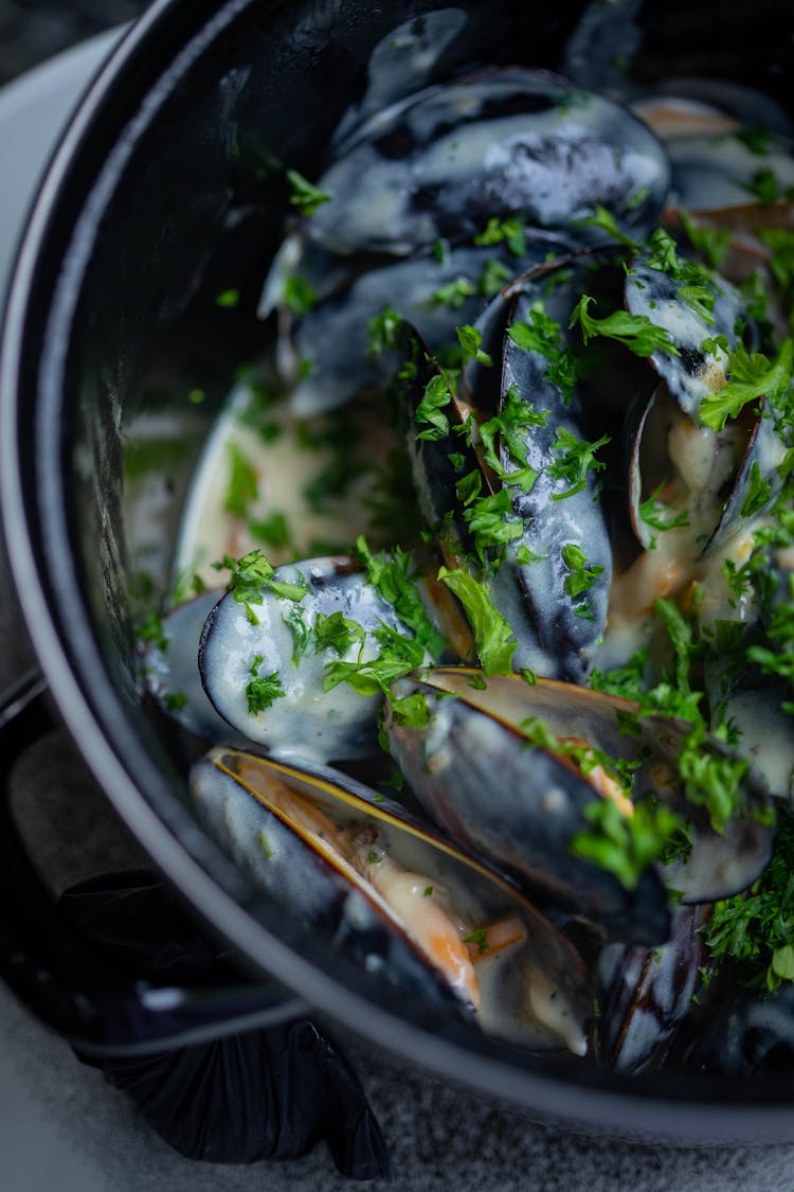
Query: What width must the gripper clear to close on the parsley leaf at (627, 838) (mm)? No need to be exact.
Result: 13 millimetres
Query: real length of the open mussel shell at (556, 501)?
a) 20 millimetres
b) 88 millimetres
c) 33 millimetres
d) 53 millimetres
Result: d
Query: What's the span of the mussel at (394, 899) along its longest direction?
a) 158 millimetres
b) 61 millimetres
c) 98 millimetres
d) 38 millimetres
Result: b
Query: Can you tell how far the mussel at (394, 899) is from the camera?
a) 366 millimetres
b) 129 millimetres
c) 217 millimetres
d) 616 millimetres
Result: c
